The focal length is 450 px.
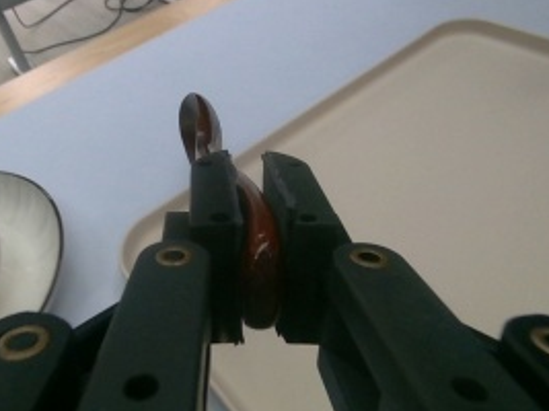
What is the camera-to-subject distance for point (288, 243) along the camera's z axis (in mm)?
89

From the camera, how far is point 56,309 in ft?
0.837

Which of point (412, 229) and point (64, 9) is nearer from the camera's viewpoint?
point (412, 229)

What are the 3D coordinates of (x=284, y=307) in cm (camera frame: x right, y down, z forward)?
(0.2, 2.1, 9.3)

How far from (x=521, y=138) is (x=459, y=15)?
0.183 meters

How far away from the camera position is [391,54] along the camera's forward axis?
0.388m

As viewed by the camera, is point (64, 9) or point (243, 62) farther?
point (64, 9)

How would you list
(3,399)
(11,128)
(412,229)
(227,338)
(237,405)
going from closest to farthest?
(3,399), (227,338), (237,405), (412,229), (11,128)

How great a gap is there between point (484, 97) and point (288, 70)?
0.159m

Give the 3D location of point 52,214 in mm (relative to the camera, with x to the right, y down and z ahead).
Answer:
(-139, 6, 264)

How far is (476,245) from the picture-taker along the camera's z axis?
0.899 ft

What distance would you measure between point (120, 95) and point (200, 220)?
0.359 meters

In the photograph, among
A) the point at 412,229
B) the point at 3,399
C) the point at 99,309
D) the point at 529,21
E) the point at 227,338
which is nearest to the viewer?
the point at 3,399

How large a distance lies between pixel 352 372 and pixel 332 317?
0.010 m

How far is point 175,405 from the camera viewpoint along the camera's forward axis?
49mm

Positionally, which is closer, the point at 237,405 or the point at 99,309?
the point at 237,405

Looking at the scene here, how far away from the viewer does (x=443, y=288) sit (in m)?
0.257

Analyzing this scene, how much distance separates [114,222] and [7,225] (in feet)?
0.244

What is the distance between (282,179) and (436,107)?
289 mm

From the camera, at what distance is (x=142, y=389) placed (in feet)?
0.173

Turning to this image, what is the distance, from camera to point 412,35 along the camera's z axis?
433 millimetres

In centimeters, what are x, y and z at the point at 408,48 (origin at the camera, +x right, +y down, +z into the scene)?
(11.2, -13.4, 39.7)

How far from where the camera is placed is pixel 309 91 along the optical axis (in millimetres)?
388
